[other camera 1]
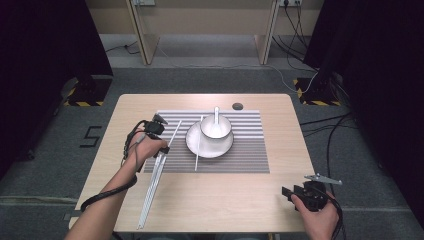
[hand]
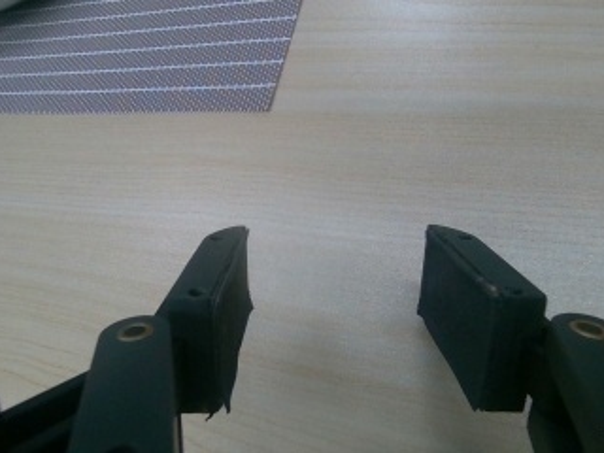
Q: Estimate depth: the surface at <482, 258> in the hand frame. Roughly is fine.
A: Close to 3 inches.
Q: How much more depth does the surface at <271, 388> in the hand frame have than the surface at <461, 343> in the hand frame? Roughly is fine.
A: 2 inches, approximately.
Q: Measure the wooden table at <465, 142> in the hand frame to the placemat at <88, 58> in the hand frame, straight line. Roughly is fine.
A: Roughly 8 inches.
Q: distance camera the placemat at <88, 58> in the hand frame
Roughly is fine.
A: That's 8 inches.
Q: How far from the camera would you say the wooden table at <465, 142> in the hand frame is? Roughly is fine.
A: 6 inches from the camera.
